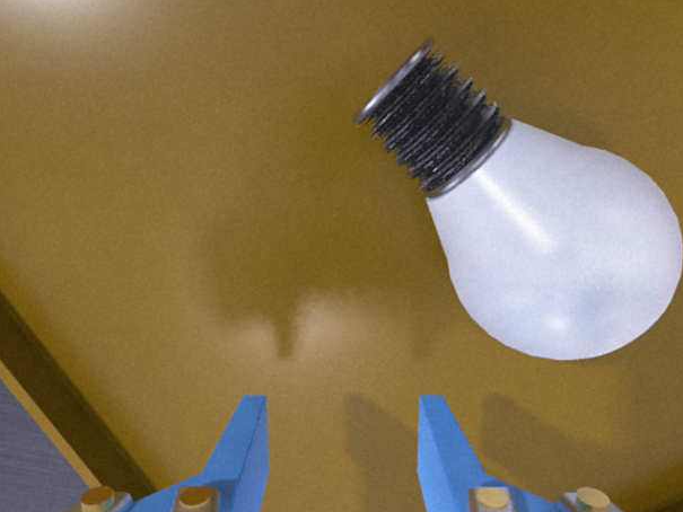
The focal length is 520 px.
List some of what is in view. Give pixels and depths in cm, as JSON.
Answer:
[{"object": "tray", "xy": [291, 253], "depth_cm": 14.9}, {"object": "bulb", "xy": [530, 217], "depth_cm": 10.3}]

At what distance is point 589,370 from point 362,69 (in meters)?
0.111

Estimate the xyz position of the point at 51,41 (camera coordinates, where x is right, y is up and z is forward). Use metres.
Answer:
(-0.077, 0.057, 0.135)

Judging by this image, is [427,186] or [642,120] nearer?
[427,186]

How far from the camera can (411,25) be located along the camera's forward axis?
13.5 cm

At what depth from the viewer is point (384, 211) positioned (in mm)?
146

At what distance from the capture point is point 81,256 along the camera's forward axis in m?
0.148

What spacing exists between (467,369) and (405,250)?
1.65 inches

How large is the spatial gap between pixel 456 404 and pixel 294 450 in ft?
0.173

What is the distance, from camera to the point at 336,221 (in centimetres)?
14.7

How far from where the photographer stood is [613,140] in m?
0.142

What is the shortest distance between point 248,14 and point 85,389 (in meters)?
0.120

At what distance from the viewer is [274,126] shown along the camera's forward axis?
0.460 ft

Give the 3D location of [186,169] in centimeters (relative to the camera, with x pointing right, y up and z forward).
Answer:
(-4.3, 2.4, 14.3)

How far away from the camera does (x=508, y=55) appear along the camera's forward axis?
0.137m

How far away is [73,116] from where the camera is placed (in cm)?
13.9
